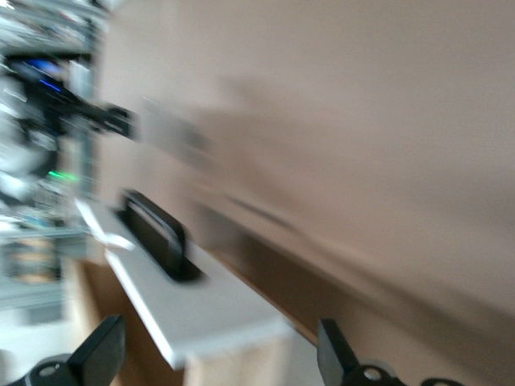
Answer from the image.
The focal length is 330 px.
Lining up the fingers on the handle means moving them seven centimetres left and two centimetres up.
The approach depth from the fingertips to the handle is about fourteen centimetres.
